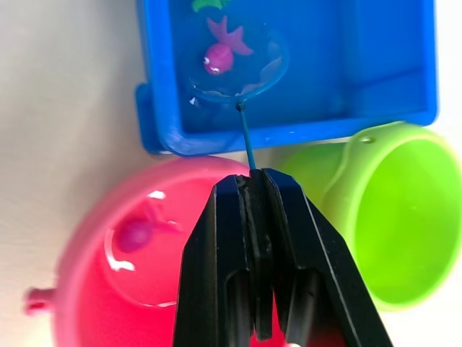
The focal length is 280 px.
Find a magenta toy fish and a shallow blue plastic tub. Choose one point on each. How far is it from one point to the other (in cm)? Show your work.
Magenta toy fish: at (221, 50), depth ~ 18.7 cm
Shallow blue plastic tub: at (288, 130), depth ~ 15.6 cm
Difference across the image ~ 6.9 cm
Depth difference = 18.7 - 15.6 = 3.1 cm
Distance = sqrt(difference across the image**2 + depth difference**2) = sqrt(6.9**2 + 3.1**2) = 7.6 cm
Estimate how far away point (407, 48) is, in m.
0.199
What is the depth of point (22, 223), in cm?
17.6
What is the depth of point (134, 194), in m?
0.120
